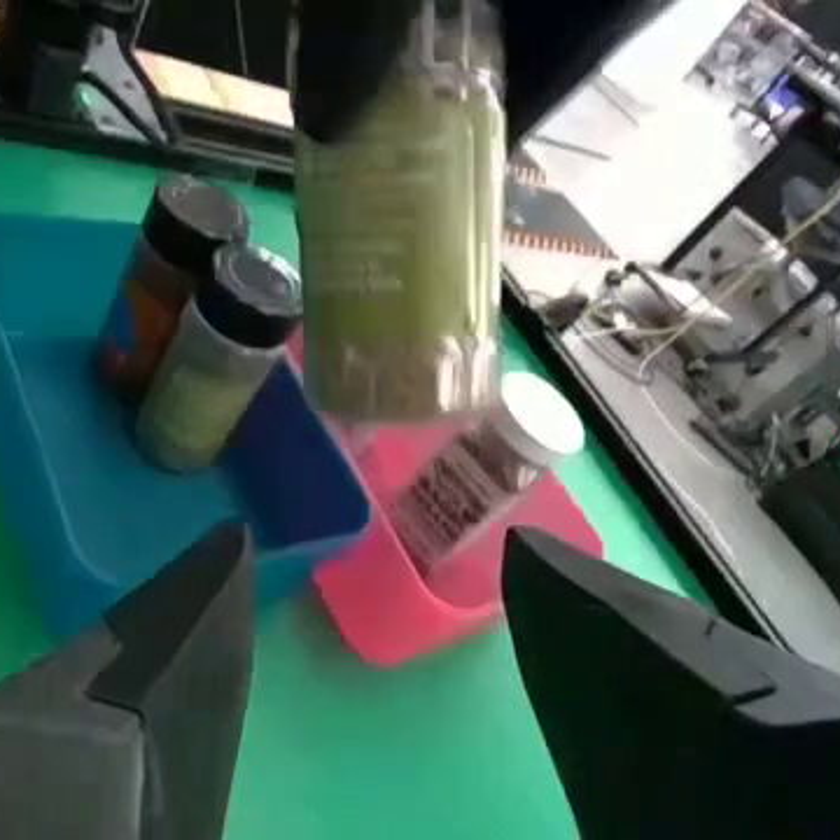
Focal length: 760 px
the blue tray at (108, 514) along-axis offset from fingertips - 0.20 metres
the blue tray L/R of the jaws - left
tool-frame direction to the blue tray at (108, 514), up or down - down
